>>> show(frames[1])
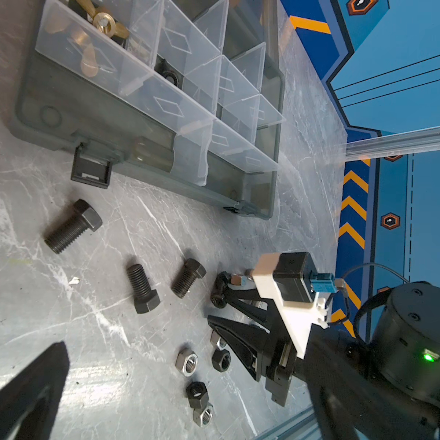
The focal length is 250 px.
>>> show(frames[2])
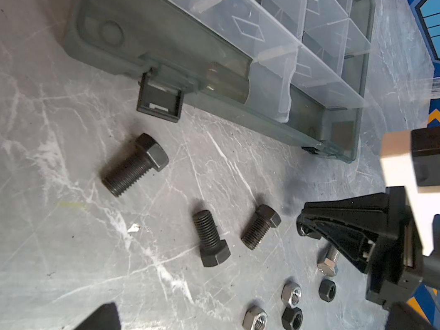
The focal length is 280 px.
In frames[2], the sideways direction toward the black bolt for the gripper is left.
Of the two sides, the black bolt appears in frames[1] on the left.
